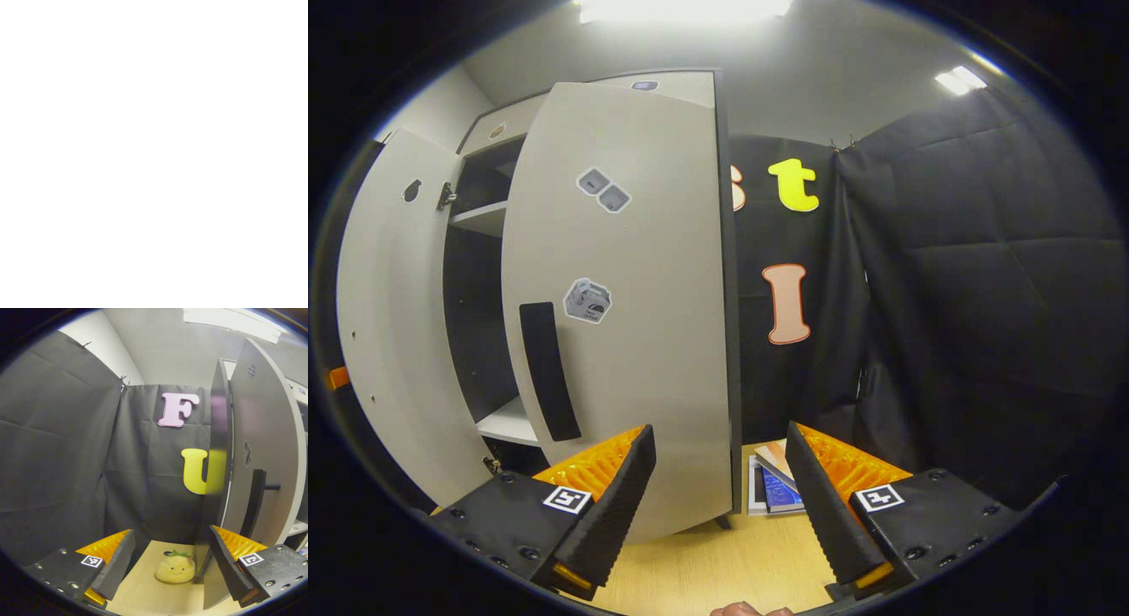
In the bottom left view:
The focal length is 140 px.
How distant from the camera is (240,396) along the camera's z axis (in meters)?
0.268

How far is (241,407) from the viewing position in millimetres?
272

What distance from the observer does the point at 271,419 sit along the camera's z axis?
14.2cm

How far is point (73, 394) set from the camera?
0.578 m

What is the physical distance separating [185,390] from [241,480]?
0.971 metres

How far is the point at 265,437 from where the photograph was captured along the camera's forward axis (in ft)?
0.554

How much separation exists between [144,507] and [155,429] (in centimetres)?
59.5

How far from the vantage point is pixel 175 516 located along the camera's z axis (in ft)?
2.658

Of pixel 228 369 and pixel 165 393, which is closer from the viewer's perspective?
pixel 228 369

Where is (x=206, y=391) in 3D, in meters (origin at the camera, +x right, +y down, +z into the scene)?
(0.401, -0.648, 0.905)

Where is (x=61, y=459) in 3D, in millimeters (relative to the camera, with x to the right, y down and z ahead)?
(-466, -17, 570)

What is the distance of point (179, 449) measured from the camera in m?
0.853

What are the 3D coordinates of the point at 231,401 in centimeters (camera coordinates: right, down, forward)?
(23.4, -22.0, 33.8)

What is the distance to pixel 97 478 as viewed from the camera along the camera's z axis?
819mm

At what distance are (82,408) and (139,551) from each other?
46.41 inches

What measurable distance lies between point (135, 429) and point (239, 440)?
74.9 cm

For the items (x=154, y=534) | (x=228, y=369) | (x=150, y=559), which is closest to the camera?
(x=228, y=369)

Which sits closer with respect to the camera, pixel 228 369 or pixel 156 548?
pixel 228 369

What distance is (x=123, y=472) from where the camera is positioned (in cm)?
88.5

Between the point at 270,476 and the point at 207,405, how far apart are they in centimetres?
91.2

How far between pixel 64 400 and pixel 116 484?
0.673 metres

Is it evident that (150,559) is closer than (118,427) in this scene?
Yes

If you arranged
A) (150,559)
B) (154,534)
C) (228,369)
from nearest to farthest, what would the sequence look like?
1. (228,369)
2. (150,559)
3. (154,534)
